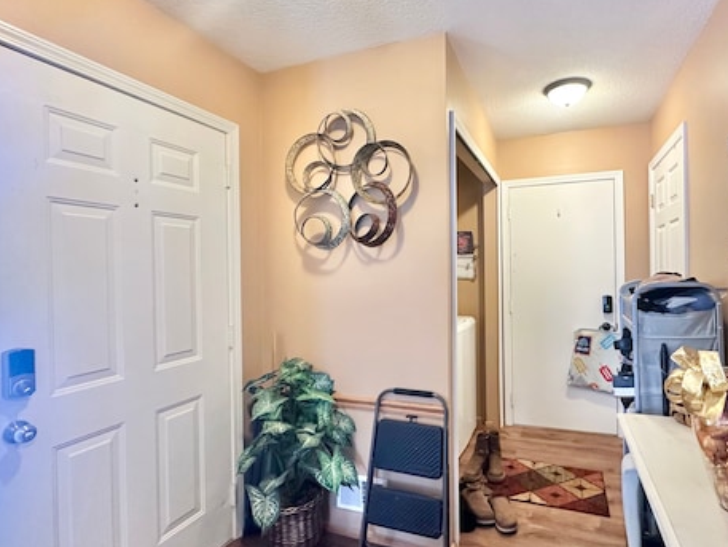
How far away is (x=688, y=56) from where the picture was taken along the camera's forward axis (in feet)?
6.24

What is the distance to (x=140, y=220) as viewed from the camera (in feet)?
5.91

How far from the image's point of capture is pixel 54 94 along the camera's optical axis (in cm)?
156

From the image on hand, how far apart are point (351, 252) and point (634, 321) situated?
134 cm

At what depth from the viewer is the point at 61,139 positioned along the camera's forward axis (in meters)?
1.57

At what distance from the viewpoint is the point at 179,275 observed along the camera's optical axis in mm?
1964

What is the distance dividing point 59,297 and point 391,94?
160 centimetres

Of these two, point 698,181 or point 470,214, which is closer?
point 698,181

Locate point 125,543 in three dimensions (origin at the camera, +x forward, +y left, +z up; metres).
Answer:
(1.73, 0.91, -1.05)

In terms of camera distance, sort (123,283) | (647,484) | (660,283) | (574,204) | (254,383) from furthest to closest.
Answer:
(574,204) > (254,383) > (123,283) > (660,283) > (647,484)

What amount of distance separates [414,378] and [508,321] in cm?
177

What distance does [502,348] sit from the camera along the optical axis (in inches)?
133

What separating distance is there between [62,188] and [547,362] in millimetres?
3291

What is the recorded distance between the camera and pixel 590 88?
7.83 ft

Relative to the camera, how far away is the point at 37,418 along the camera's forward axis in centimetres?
150

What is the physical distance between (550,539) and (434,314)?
129 centimetres

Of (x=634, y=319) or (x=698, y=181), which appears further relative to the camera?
(x=698, y=181)

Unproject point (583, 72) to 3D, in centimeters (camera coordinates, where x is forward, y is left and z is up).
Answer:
(220, -130, 118)

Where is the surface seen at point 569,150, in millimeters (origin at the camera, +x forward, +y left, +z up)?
(3178, -1748, 1035)

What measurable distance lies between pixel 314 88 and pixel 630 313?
6.36ft

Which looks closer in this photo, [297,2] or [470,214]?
[297,2]

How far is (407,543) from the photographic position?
194cm

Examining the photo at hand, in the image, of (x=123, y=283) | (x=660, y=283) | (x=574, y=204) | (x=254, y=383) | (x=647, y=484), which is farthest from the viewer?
(x=574, y=204)
